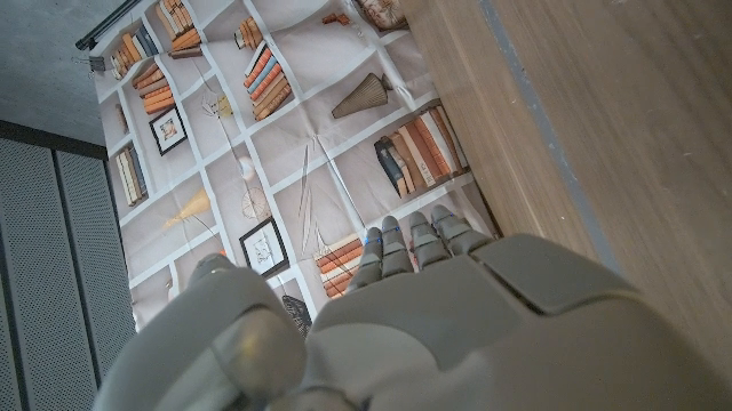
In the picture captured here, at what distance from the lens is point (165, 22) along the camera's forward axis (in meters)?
0.725

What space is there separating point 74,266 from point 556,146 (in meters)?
1.619

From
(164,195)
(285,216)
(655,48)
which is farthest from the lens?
(164,195)

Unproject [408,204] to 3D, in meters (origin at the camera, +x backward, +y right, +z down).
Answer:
(-0.474, 0.090, -0.013)

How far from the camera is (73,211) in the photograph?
112.6cm

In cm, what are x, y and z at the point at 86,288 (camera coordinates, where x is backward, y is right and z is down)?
(-106.2, -114.5, 29.2)

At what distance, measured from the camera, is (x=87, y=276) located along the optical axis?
107.8 cm

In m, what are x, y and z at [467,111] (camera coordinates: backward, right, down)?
(-0.393, 0.165, -0.144)

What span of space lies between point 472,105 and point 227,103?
558 mm

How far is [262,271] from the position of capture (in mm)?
535

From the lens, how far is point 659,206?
15.4 cm

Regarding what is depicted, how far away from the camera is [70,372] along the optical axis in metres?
0.947

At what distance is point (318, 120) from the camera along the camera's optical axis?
0.550 m

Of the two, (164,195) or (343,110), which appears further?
(164,195)

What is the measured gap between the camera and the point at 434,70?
0.477 meters

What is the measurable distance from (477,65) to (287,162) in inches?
15.51

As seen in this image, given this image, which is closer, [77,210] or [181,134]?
[181,134]

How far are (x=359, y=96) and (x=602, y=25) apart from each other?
1.416 feet

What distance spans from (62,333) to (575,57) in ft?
5.203

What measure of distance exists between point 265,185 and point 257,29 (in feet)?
1.187

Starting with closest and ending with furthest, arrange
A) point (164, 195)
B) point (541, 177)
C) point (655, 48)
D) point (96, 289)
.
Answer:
1. point (655, 48)
2. point (541, 177)
3. point (164, 195)
4. point (96, 289)

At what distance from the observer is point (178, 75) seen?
2.208 feet

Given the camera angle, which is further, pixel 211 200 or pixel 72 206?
pixel 72 206
